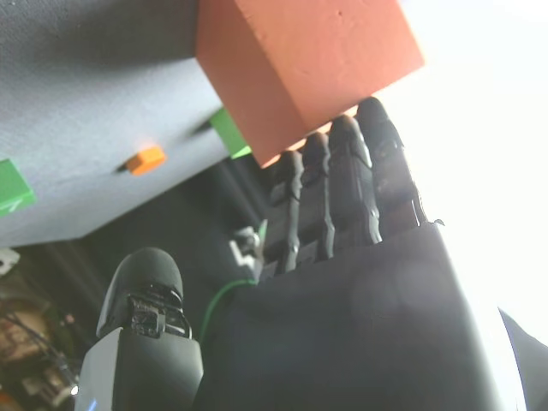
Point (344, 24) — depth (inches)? 6.3 in
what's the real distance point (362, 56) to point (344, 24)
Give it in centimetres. 2.1 cm
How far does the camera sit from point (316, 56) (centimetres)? 15.3 cm
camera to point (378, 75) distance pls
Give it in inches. 6.5 in
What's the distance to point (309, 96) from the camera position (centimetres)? 15.0 cm
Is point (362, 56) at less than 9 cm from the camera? no
